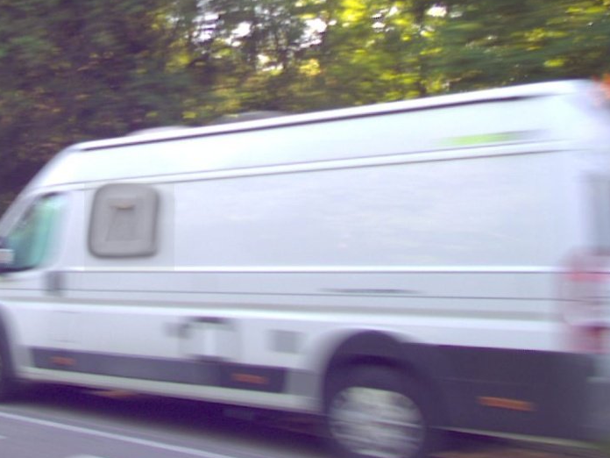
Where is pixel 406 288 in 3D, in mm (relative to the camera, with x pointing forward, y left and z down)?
(5887, -618, 369)

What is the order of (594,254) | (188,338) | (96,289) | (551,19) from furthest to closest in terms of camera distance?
1. (551,19)
2. (96,289)
3. (188,338)
4. (594,254)

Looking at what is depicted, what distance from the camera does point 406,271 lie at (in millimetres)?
5906

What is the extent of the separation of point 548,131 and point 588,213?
1.72ft

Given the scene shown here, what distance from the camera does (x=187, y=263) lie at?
676 centimetres

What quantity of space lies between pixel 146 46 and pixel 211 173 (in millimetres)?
9541

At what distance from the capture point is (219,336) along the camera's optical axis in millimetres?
6550

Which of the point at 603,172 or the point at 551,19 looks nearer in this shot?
the point at 603,172

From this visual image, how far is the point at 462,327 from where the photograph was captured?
5699mm

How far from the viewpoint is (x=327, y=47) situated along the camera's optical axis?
16.6m

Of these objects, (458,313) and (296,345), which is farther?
(296,345)

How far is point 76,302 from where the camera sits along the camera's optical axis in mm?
7299

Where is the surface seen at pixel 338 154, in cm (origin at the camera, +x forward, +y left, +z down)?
(626, -21, -50)

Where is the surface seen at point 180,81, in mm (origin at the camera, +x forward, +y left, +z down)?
(14464, 2075, -2398)

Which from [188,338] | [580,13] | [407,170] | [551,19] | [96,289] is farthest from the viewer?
[580,13]

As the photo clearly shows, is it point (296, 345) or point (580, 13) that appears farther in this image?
point (580, 13)

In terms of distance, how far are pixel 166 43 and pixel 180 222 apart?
9510 mm

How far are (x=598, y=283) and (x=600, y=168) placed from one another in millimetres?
638

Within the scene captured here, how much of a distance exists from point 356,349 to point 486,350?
0.84 m

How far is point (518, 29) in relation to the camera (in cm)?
1512

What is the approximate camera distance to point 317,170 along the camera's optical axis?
248 inches

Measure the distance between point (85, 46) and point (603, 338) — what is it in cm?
1127

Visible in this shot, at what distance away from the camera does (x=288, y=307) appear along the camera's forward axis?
6316 millimetres
